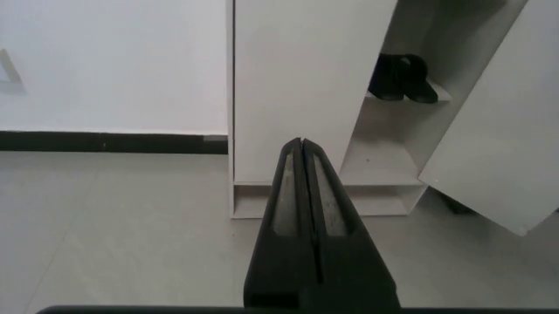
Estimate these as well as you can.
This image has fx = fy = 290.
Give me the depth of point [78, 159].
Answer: Somewhere near 78.5 centimeters.
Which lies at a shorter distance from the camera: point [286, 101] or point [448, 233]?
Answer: Point [286, 101] is nearer the lens.
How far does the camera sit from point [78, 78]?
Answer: The camera is 69.2 centimeters from point [78, 78].
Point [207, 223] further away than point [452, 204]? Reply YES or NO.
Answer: NO
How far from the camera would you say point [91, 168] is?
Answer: Point [91, 168] sits about 77.1 centimeters away.
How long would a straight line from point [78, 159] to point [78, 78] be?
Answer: Approximately 22.5 centimeters.
